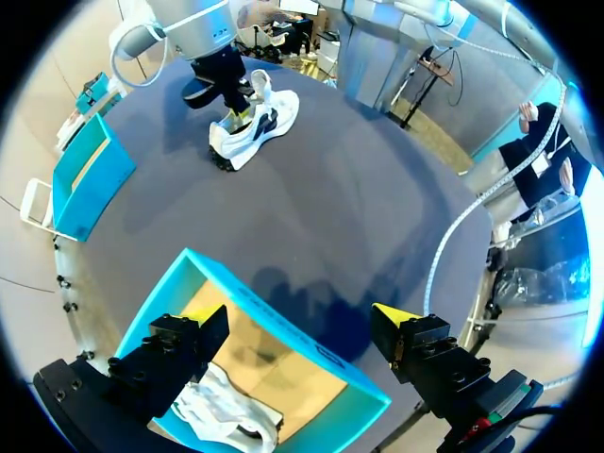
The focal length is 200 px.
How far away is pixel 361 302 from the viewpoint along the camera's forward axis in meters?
0.369

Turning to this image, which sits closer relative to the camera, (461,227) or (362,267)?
(362,267)

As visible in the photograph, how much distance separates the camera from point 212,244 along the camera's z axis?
379mm

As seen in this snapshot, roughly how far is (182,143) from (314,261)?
1.550ft

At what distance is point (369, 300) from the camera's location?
0.371 m

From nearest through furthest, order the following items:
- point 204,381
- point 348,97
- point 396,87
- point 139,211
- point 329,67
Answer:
1. point 204,381
2. point 139,211
3. point 348,97
4. point 396,87
5. point 329,67

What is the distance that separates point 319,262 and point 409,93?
242.3cm

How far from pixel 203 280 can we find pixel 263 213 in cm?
18.2

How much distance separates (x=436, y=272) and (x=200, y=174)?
622mm

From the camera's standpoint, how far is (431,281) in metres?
0.393

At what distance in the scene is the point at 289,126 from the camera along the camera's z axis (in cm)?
46.8

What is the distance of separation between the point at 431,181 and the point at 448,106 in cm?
195.6

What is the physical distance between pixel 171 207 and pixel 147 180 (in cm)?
13.6

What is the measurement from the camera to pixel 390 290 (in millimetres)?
381

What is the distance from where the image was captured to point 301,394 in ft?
0.981

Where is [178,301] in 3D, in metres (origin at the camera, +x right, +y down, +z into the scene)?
(-0.214, 0.124, 0.289)

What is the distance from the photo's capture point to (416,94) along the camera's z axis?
1597mm

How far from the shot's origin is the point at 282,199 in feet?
1.376

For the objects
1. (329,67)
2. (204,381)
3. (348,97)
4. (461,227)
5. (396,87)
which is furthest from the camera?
(329,67)

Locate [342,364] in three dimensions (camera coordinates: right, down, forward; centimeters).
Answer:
(6.8, 21.8, 26.8)

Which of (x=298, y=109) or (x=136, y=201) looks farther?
(x=298, y=109)

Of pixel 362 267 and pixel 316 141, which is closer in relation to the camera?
pixel 362 267

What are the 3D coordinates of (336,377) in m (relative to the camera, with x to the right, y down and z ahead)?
(0.072, 0.293, 0.315)
